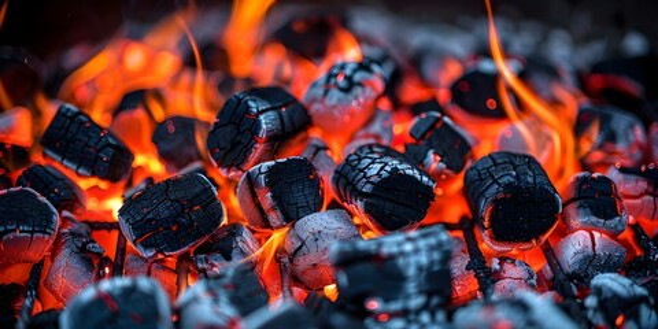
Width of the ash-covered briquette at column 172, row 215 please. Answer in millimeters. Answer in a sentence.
To fit around the ash-covered briquette at column 172, row 215, the fingers should spread 36 millimeters.
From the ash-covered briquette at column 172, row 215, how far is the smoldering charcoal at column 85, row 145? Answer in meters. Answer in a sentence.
The actual distance between the ash-covered briquette at column 172, row 215 and the smoldering charcoal at column 85, row 145 is close to 0.083 meters.
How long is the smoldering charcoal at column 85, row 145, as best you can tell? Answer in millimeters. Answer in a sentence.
The maximum extent of the smoldering charcoal at column 85, row 145 is roughly 50 millimeters.
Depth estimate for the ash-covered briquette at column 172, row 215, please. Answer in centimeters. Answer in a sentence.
Along the camera's viewing axis, the ash-covered briquette at column 172, row 215 is 49.7 centimeters out.
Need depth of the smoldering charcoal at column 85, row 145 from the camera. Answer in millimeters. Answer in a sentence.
In camera coordinates, the smoldering charcoal at column 85, row 145 has a depth of 548 millimeters.
